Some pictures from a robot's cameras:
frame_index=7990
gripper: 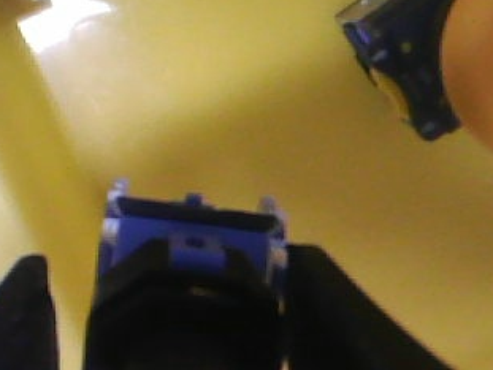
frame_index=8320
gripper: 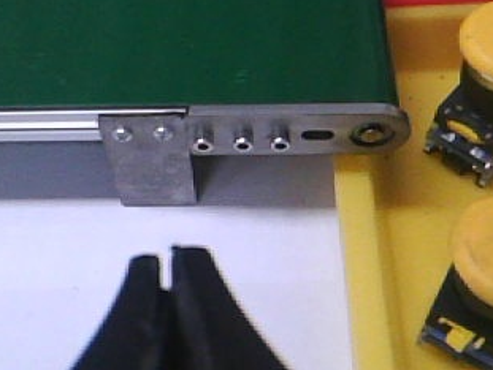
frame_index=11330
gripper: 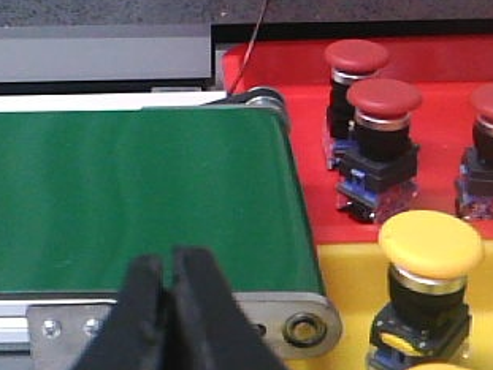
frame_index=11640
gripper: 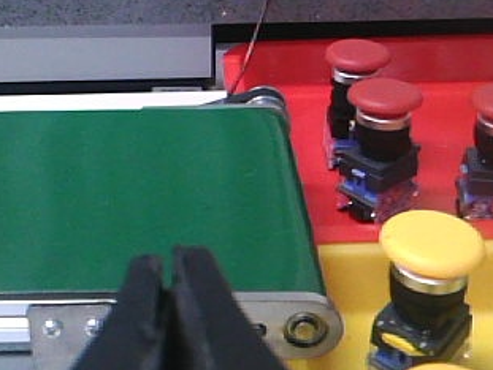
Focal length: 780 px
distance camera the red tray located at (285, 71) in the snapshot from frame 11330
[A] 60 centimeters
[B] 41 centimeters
[A] 60 centimeters

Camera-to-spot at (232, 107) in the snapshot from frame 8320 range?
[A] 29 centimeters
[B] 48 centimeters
[A] 29 centimeters

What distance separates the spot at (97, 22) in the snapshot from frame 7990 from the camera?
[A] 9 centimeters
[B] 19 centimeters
[B] 19 centimeters

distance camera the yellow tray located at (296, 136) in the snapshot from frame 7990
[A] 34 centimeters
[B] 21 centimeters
[B] 21 centimeters

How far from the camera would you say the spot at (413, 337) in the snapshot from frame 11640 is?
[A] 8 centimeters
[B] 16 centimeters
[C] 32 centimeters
[C] 32 centimeters

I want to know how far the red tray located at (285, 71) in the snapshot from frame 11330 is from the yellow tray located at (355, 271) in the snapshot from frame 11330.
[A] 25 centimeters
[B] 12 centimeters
[A] 25 centimeters

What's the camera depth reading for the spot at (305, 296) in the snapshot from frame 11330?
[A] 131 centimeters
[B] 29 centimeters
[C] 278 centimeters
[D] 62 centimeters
[B] 29 centimeters

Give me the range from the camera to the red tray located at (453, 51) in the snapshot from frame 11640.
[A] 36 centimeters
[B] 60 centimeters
[B] 60 centimeters

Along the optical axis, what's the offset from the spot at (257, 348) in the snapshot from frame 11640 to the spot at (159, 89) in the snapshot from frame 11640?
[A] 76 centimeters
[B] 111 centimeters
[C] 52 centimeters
[C] 52 centimeters

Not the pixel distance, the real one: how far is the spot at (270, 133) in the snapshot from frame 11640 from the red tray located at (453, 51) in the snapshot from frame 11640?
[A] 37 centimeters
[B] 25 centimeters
[B] 25 centimeters

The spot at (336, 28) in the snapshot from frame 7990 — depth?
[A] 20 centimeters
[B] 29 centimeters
[A] 20 centimeters

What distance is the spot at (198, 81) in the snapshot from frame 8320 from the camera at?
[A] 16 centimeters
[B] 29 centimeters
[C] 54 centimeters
[B] 29 centimeters

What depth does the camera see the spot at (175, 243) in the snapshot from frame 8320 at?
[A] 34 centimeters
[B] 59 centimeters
[A] 34 centimeters

